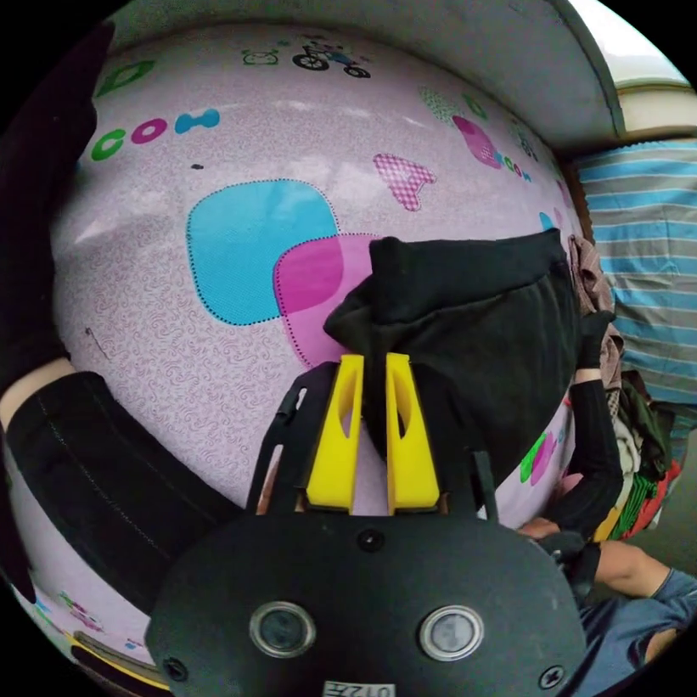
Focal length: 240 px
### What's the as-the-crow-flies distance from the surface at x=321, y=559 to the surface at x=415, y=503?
3.2 cm

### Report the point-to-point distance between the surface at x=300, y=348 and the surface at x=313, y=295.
5.0 cm

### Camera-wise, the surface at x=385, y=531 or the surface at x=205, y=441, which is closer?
the surface at x=385, y=531

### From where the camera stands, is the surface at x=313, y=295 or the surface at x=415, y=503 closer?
the surface at x=415, y=503

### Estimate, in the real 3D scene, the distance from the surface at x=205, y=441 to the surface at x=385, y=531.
19.1 cm

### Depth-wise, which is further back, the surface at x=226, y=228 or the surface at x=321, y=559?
the surface at x=226, y=228

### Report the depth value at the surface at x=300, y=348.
21.2 cm

